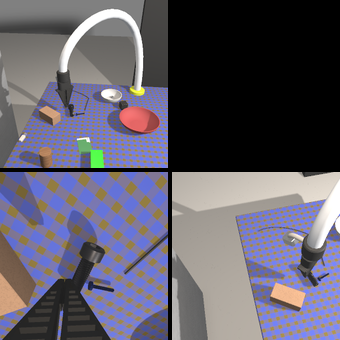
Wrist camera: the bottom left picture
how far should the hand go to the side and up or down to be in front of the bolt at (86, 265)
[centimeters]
2.8 right, 1.2 up
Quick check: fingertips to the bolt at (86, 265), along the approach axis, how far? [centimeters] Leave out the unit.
2.0
